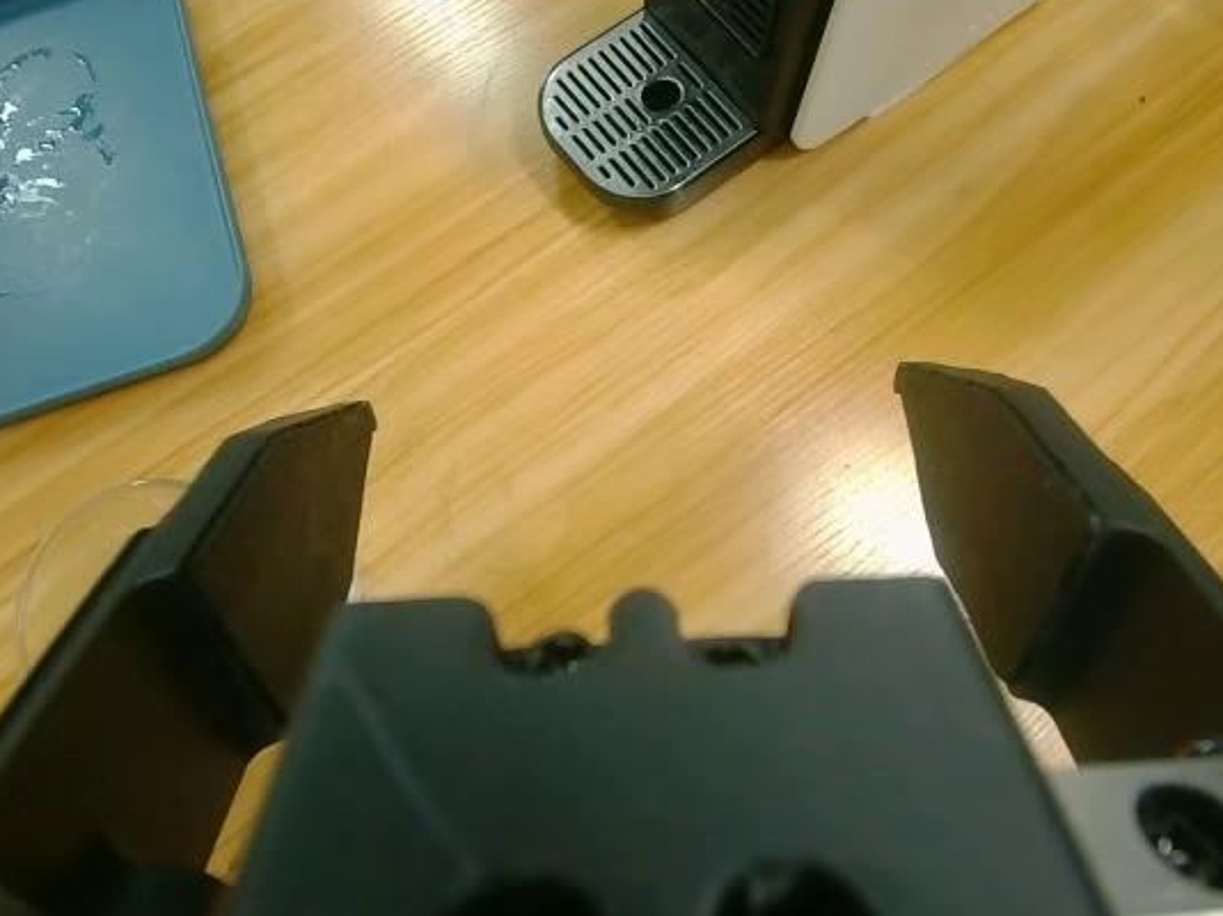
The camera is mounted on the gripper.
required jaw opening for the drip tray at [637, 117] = 8.5 centimeters
